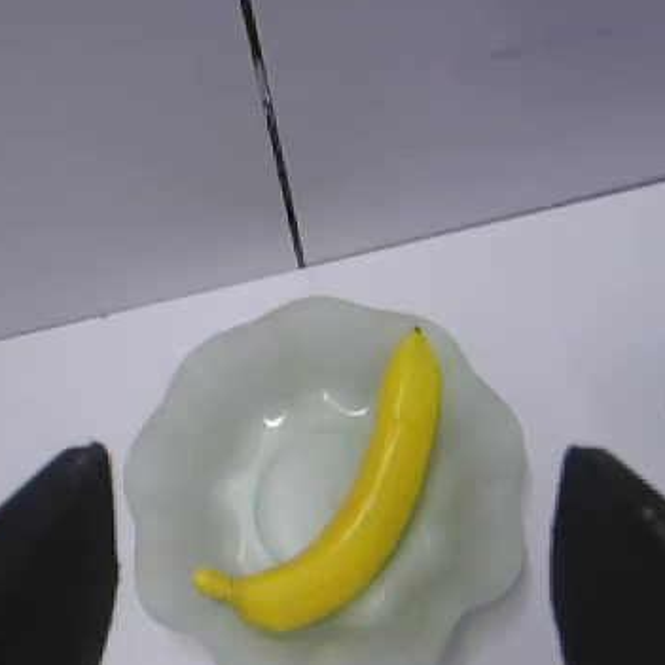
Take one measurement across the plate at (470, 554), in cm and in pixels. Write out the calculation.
Physical size ≈ 21.4 cm
Edges: (200, 645), (458, 344)
Size in the image = √((458 - 200)² + (645 - 344)²) = 396 px
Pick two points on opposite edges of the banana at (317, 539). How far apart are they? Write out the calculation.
Physical size ≈ 15.9 cm
Edges: (244, 622), (440, 401)
Size in the image = √((440 - 244)² + (622 - 401)²) = 295 px
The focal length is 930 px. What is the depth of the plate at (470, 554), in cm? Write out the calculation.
Depth = focal length × physical size / size in the image = 930 × 21.4 / 396 = 50.3 cm
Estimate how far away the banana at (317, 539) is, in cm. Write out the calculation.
Depth = focal length × physical size / size in the image = 930 × 15.9 / 295 = 50.1 cm
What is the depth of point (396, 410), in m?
0.526
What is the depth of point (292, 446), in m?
0.572
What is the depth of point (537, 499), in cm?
54.1
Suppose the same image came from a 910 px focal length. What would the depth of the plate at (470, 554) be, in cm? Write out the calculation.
Depth = focal length × physical size / size in the image = 910 × 21.4 / 396 = 49.2 cm
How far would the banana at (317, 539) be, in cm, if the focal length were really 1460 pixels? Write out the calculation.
Depth = focal length × physical size / size in the image = 1460 × 15.9 / 295 = 78.7 cm
